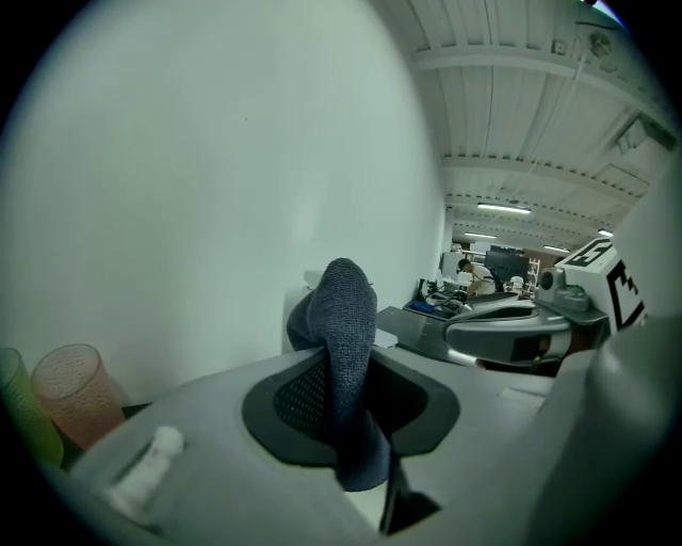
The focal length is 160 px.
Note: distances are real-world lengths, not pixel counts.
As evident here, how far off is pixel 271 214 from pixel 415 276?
1194 mm

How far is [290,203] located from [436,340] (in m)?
0.505

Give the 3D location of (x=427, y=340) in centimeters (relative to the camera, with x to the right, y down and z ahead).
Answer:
(24.6, 20.3, 40.9)

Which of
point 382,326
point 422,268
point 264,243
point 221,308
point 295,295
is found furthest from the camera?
point 422,268

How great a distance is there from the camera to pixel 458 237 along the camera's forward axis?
4.391 meters

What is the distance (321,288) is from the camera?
0.100 metres

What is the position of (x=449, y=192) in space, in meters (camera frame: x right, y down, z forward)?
(2.445, -1.786, 3.066)

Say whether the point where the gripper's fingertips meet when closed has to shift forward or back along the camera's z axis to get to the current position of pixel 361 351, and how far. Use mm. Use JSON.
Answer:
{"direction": "back", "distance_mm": 24}

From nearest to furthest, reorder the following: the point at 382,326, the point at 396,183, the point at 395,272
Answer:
the point at 382,326 < the point at 396,183 < the point at 395,272

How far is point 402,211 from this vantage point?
709mm

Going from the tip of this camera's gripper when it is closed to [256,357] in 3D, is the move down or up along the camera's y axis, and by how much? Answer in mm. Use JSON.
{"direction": "down", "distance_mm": 91}

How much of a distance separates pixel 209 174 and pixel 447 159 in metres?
3.130

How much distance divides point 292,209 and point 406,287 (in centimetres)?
93.7

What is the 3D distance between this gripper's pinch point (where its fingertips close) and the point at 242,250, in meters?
0.179

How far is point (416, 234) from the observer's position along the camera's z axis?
100.4 cm

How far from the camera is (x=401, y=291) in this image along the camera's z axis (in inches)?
35.62

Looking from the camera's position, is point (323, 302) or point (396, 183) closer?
point (323, 302)

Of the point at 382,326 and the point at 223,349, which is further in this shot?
the point at 382,326

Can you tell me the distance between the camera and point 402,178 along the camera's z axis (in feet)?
2.162

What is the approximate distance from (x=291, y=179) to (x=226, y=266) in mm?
162

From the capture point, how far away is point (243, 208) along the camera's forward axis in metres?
0.180

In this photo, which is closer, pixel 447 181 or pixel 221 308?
pixel 221 308

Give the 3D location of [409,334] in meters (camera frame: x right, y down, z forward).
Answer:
(0.203, 0.192, 0.443)

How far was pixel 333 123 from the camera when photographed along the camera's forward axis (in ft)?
0.883

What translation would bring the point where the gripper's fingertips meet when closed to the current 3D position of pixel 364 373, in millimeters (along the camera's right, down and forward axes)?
(5, 8, -25)

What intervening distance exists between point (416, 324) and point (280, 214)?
0.524 m

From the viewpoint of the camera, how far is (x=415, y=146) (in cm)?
78.9
